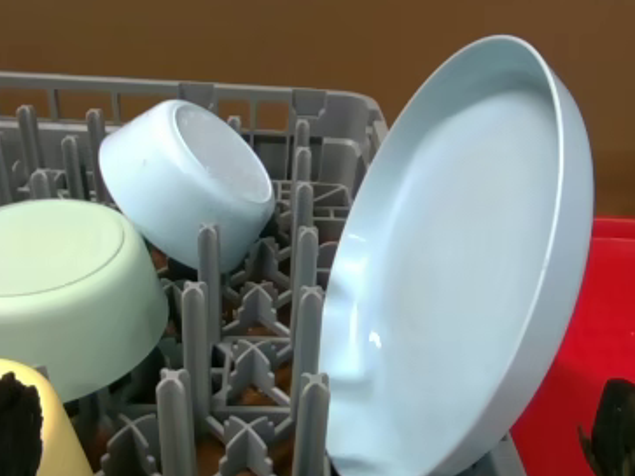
Input: distance left right from fingers to the plate at (457, 263)? I need it in centimetres. Roughly is fine. Write numbers in words.
Output: Right six centimetres.
Input: Would the plate at (457, 263) remain out ahead of the end effector after it moves 20 centimetres forward?
Output: No.
